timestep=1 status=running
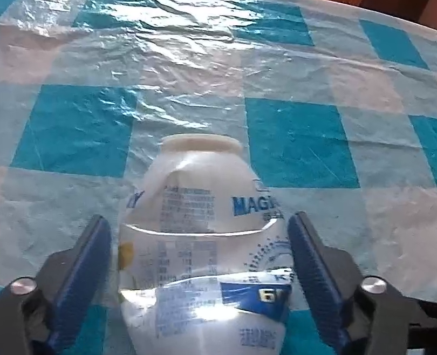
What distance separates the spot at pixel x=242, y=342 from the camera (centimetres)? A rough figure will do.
9 centimeters

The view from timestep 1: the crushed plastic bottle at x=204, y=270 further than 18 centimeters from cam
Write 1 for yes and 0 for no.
0

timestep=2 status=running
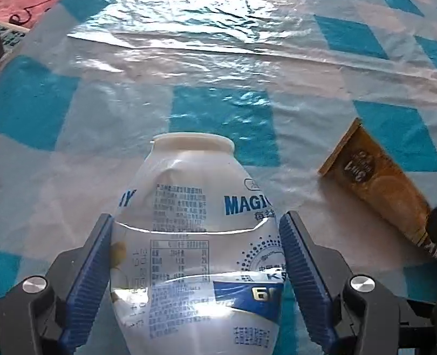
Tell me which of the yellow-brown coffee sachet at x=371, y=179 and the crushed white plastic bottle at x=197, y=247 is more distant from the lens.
the yellow-brown coffee sachet

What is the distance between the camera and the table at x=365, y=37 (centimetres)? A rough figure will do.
25 centimeters

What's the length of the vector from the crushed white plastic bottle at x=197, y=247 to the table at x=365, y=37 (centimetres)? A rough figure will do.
24 centimeters

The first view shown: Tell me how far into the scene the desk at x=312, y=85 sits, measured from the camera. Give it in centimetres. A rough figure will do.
19 centimeters

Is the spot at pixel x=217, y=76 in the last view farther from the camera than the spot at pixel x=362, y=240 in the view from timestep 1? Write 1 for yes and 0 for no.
1

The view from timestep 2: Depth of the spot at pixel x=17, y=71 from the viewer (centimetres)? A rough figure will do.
16 centimeters

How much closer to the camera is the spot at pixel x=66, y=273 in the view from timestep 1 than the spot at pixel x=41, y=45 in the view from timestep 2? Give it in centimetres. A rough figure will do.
9 centimeters

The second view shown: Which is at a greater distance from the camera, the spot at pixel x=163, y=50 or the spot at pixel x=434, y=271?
the spot at pixel x=163, y=50

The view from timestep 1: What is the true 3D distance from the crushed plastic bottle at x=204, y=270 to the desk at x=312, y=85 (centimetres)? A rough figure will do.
14 centimeters

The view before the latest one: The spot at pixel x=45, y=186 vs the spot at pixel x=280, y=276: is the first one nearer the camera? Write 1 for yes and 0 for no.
0

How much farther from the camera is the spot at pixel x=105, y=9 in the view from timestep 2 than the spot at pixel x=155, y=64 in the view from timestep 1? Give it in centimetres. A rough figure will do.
4 centimeters

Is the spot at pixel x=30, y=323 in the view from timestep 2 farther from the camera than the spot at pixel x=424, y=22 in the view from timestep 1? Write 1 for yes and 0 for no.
0

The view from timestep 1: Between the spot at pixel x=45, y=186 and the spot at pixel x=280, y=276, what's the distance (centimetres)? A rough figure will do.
10 centimeters

